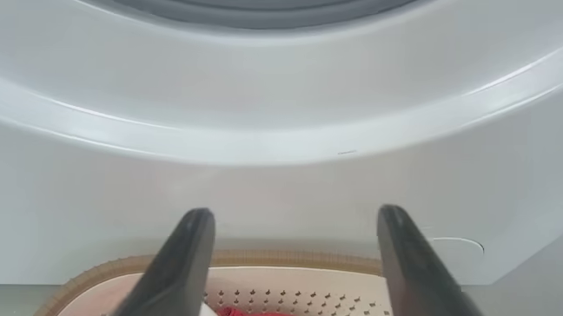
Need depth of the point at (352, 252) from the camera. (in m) about 0.357 m
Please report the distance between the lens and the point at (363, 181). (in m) about 0.271 m
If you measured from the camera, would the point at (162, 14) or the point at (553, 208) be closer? the point at (162, 14)
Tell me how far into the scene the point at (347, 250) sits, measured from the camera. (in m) about 0.354 m
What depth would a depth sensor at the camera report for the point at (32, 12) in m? about 0.182 m
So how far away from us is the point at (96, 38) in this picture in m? about 0.195 m
